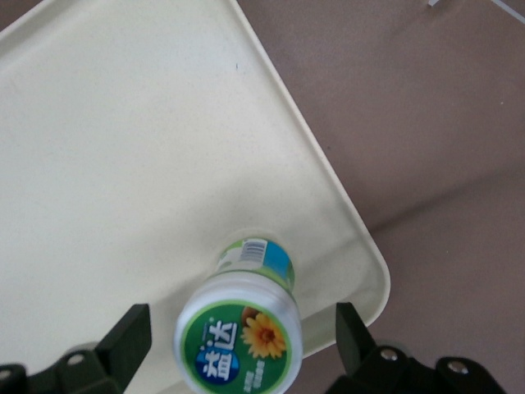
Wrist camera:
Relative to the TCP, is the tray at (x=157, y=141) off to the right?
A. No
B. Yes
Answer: A
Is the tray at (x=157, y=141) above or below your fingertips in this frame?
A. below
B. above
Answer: B
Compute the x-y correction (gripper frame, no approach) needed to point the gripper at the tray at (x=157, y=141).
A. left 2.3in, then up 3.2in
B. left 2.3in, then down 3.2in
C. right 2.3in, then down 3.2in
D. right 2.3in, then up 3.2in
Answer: A
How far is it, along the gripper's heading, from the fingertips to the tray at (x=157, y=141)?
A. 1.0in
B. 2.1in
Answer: B
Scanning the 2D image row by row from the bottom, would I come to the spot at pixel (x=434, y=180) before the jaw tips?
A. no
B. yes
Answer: A
